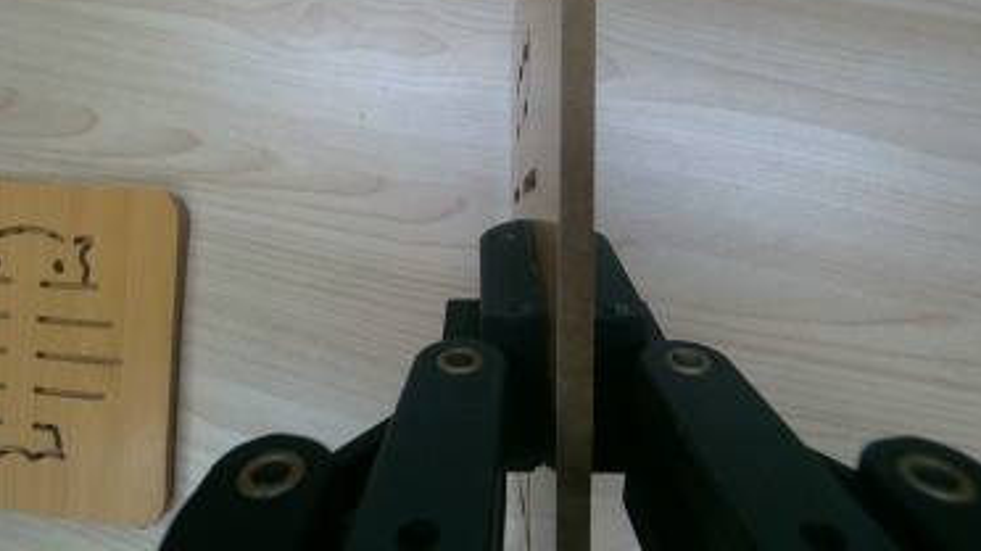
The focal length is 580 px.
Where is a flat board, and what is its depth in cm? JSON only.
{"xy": [54, 341], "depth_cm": 23.9}
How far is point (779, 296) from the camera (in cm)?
20.7
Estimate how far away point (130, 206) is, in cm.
23.5
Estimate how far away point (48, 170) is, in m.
0.249
